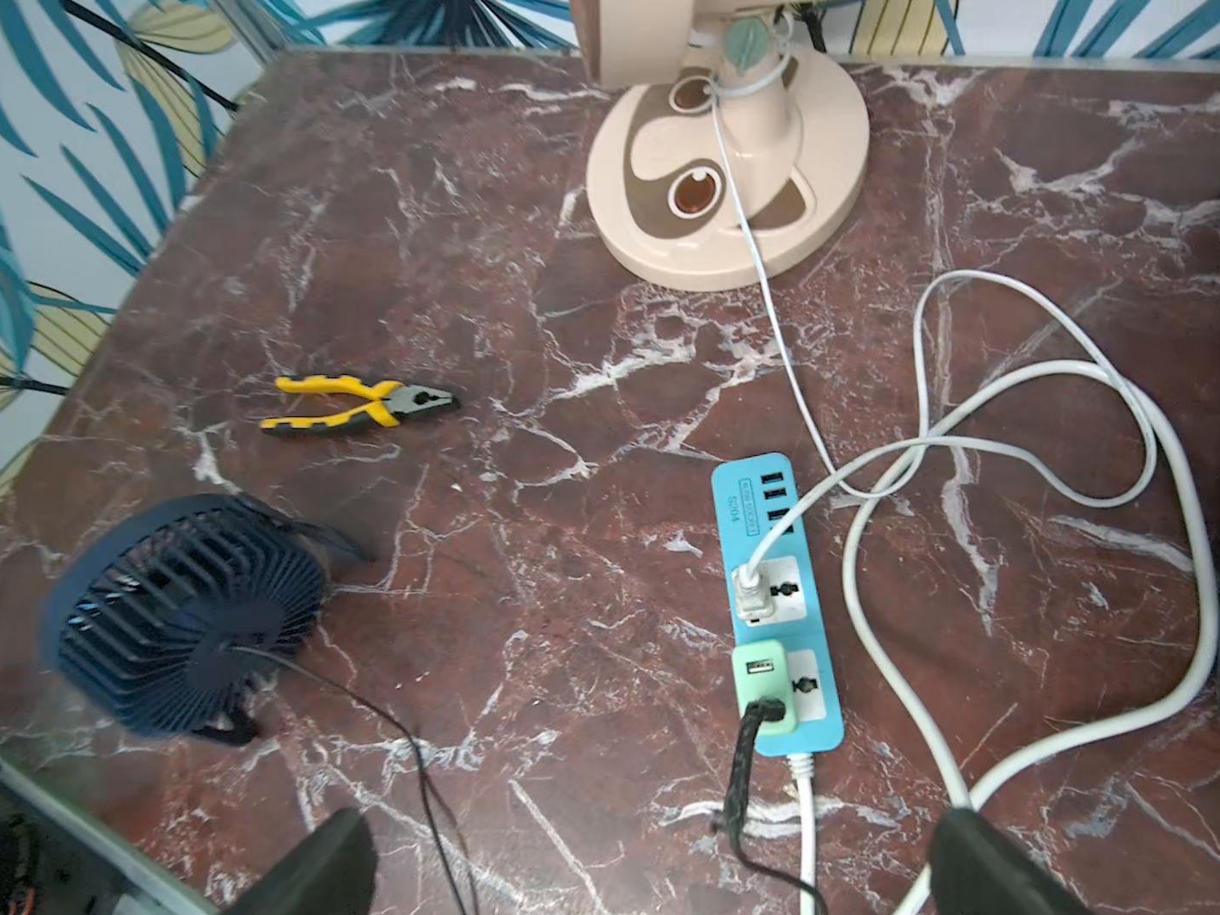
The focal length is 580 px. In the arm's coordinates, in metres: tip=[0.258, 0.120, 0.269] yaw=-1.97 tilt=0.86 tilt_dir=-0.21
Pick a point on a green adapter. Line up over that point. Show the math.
Green adapter: pixel (763, 684)
Going straight down, the gripper lands at: (736, 788)
Gap right in the image ≈ 0.013 m
Gap up in the image ≈ 0.041 m
Image right, in the arm's axes = (cos(yaw), sin(yaw)) = (cos(-1.97), sin(-1.97)) = (-0.389, -0.921)
Image up, in the arm's axes = (-sin(yaw), cos(yaw)) = (0.921, -0.389)
Move = gap right × image right + gap up × image up = 0.013 × (-0.389, -0.921) + 0.041 × (0.921, -0.389) = (0.033, -0.028) m
Target = tip + move = (0.258, 0.120) + (0.033, -0.028) = (0.291, 0.092) m
Distance to move = √(0.033² + (-0.028)²) = 0.043 m
Lined up before the move (within 0.02 m)? 0.043 ≥ 0.02, so no
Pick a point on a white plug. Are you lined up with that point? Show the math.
White plug: pixel (749, 594)
Going straight down, the gripper lands at: (736, 788)
Gap right in the image ≈ 0.007 m
Gap up in the image ≈ 0.090 m
Image right, in the arm's axes = (cos(yaw), sin(yaw)) = (cos(-1.97), sin(-1.97)) = (-0.389, -0.921)
Image up, in the arm's axes = (-sin(yaw), cos(yaw)) = (0.921, -0.389)
Move = gap right × image right + gap up × image up = 0.007 × (-0.389, -0.921) + 0.090 × (0.921, -0.389) = (0.080, -0.041) m
Target = tip + move = (0.258, 0.120) + (0.080, -0.041) = (0.338, 0.079) m
Distance to move = √(0.080² + (-0.041)²) = 0.090 m
Lined up (within 0.02 m)? 0.090 ≥ 0.02, so no
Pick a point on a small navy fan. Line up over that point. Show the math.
Small navy fan: pixel (187, 617)
Going straight down, the gripper lands at: (736, 788)
Gap right in the image ≈ -0.294 m
Gap up in the image ≈ 0.075 m
Image right, in the arm's axes = (cos(yaw), sin(yaw)) = (cos(-1.97), sin(-1.97)) = (-0.389, -0.921)
Image up, in the arm's axes = (-sin(yaw), cos(yaw)) = (0.921, -0.389)
Move = gap right × image right + gap up × image up = -0.294 × (-0.389, -0.921) + 0.075 × (0.921, -0.389) = (0.183, 0.242) m
Target = tip + move = (0.258, 0.120) + (0.183, 0.242) = (0.441, 0.362) m
Distance to move = √(0.183² + 0.242²) = 0.303 m
Lined up before the move (within 0.02 m)? 0.303 ≥ 0.02, so no
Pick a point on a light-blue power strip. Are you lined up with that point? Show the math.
Light-blue power strip: pixel (758, 501)
Going straight down, the gripper lands at: (736, 788)
Gap right in the image ≈ 0.015 m
Gap up in the image ≈ 0.144 m
Image right, in the arm's axes = (cos(yaw), sin(yaw)) = (cos(-1.97), sin(-1.97)) = (-0.389, -0.921)
Image up, in the arm's axes = (-sin(yaw), cos(yaw)) = (0.921, -0.389)
Move = gap right × image right + gap up × image up = 0.015 × (-0.389, -0.921) + 0.144 × (0.921, -0.389) = (0.127, -0.070) m
Target = tip + move = (0.258, 0.120) + (0.127, -0.070) = (0.385, 0.050) m
Distance to move = √(0.127² + (-0.070)²) = 0.145 m
Lined up (within 0.02 m)? 0.145 ≥ 0.02, so no
